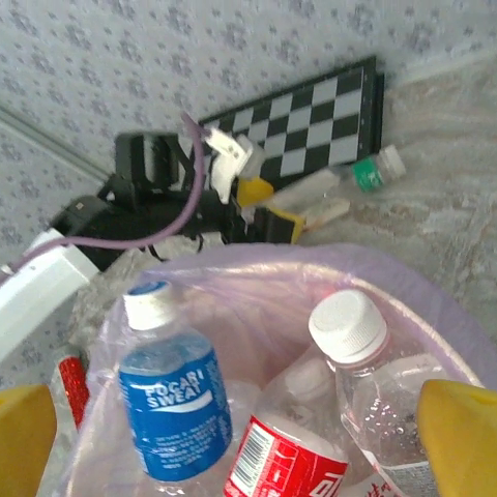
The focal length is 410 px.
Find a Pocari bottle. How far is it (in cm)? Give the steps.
Location: (174, 404)
Edges: (126, 400), (222, 378)
Size in the image = √((222 − 126)² + (400 − 378)²) = 98 px
Actual size ≈ 5.8 cm
Distance from the camera = focal length × actual size ÷ size in the image = 410 × 5.8 ÷ 98 = 24.3 cm
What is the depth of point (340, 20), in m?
0.560
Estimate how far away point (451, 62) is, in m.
0.563
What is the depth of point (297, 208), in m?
0.565
